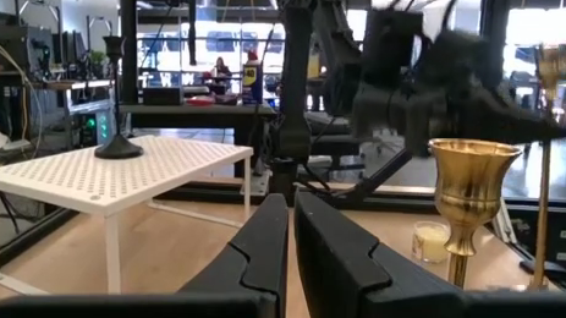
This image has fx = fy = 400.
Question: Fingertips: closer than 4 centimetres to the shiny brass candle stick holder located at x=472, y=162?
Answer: no

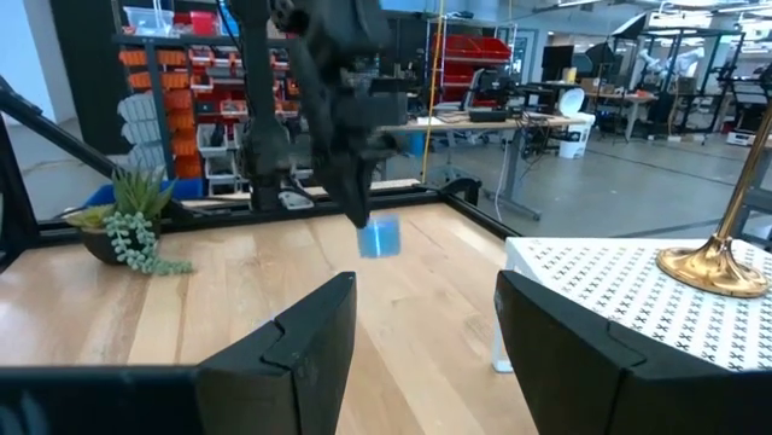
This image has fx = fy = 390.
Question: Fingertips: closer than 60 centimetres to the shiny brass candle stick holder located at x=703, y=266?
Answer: yes

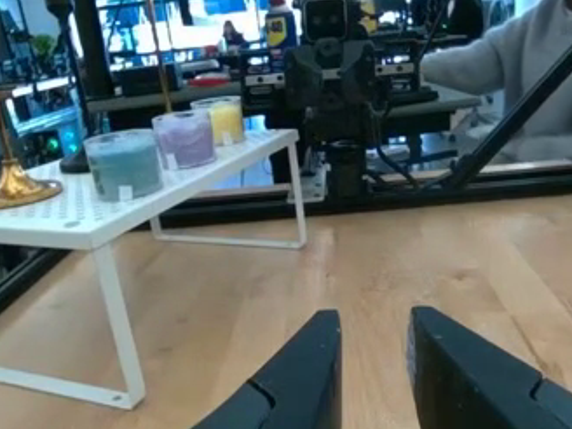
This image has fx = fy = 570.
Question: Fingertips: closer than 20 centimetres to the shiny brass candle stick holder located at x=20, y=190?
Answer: no

